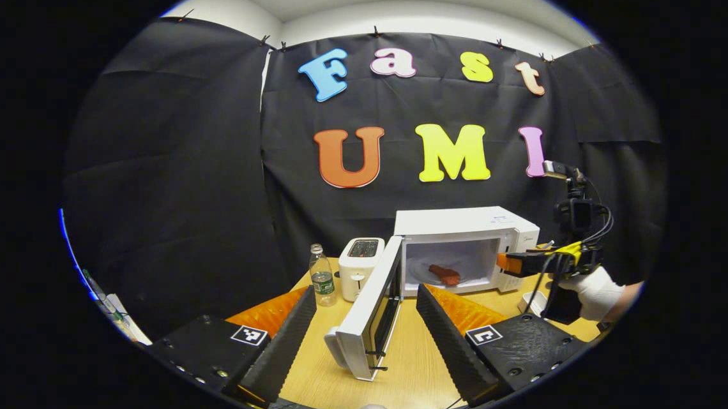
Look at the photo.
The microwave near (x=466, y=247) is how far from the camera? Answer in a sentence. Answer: It's about 628 mm away.
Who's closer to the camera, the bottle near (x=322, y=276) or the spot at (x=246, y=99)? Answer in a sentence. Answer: The bottle near (x=322, y=276) is nearer the lens.
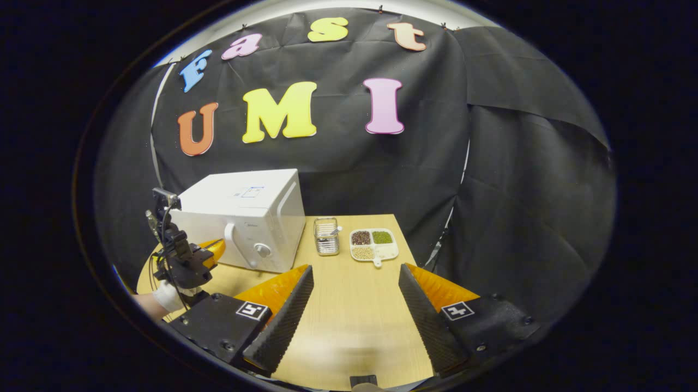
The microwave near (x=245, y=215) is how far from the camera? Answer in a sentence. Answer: It's about 333 mm away.
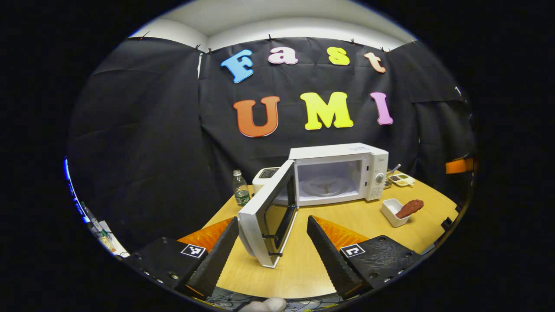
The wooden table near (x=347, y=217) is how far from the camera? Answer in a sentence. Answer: It's about 415 mm away.
